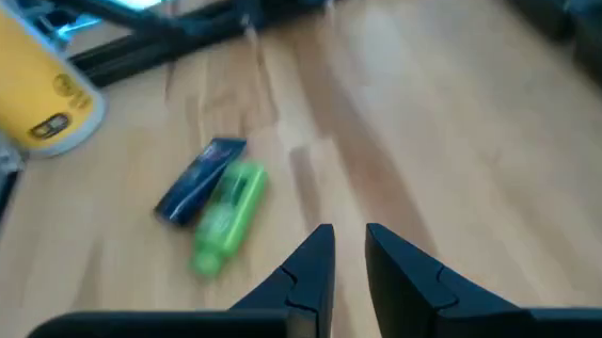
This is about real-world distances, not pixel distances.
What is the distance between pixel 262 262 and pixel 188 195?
88 mm

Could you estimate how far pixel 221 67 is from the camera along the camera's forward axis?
0.436 meters

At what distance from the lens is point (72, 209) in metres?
0.365

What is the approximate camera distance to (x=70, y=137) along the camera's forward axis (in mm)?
410

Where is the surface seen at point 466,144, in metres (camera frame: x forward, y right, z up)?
(0.279, 0.137, 0.020)

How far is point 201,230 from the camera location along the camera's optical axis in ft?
0.900

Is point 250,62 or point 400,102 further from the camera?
point 250,62

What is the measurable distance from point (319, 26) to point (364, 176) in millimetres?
233

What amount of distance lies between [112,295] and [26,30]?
11.00 inches

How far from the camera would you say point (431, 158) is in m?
0.281

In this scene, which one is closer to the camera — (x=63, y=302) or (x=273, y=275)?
(x=273, y=275)

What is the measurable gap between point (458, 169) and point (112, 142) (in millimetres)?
370

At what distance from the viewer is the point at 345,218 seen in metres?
0.273

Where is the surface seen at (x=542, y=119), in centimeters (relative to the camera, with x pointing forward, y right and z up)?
(27.1, 19.8, 4.0)

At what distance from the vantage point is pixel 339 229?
0.880 ft

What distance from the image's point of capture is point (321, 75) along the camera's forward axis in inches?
14.86

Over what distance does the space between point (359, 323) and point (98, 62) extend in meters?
0.482

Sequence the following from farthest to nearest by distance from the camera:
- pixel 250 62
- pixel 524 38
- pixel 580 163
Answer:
pixel 250 62 > pixel 524 38 > pixel 580 163

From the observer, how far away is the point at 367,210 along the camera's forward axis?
0.271 metres

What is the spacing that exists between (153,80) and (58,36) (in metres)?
0.220

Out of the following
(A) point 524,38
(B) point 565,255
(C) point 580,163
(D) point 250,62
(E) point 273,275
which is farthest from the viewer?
(D) point 250,62

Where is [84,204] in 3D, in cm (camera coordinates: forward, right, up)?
(36.4, -21.9, -3.6)

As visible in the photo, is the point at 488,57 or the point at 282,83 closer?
the point at 488,57
